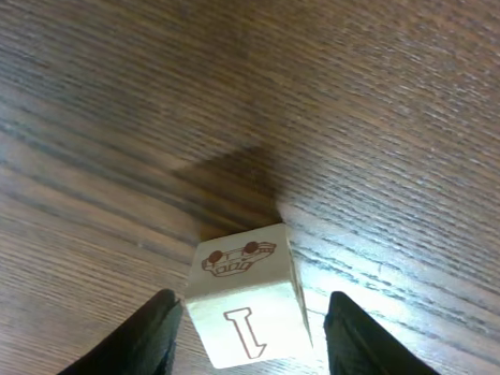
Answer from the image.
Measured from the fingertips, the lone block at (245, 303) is 4 mm away.
